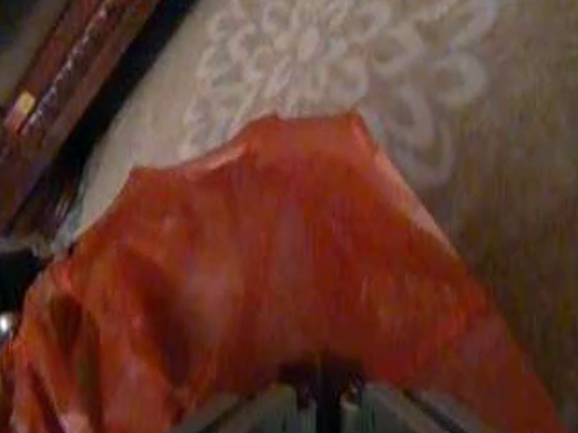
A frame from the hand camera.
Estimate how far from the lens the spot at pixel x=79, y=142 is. roughly 972 millimetres
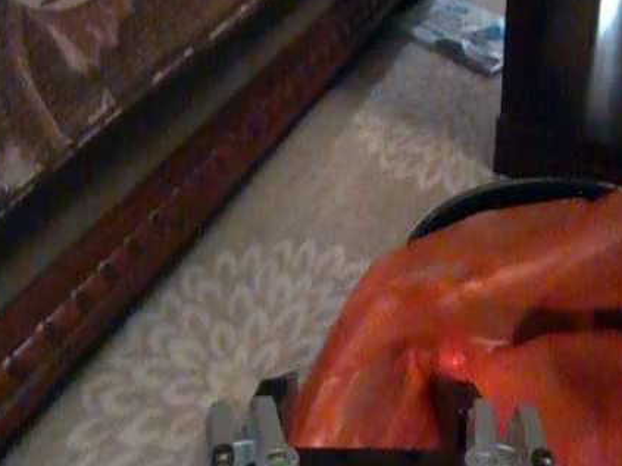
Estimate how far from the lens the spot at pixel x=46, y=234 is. roughly 536 millimetres
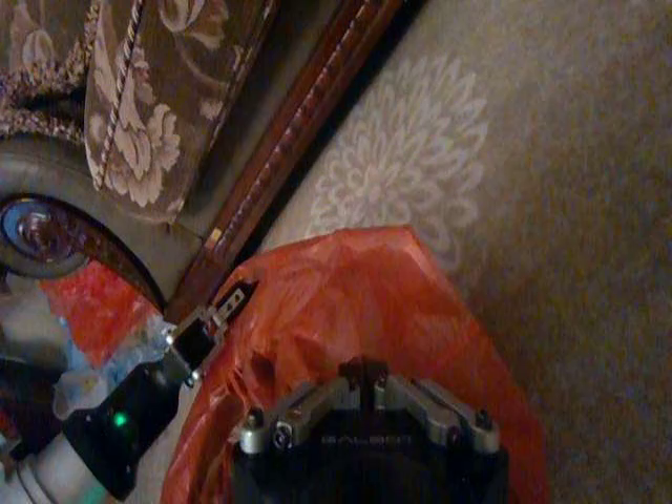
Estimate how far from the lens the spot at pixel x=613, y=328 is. roughly 324 millimetres
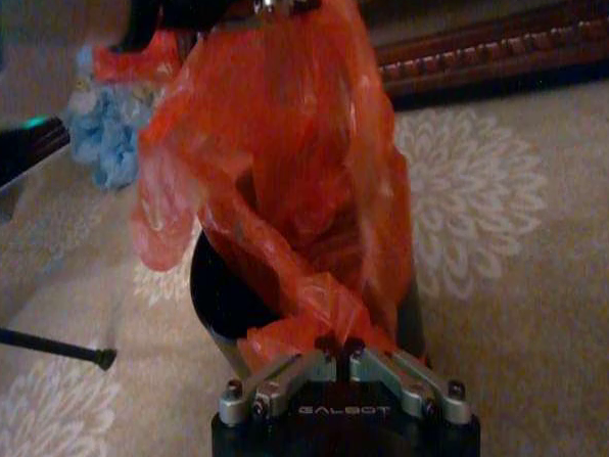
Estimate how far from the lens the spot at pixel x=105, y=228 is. roughly 1011 millimetres
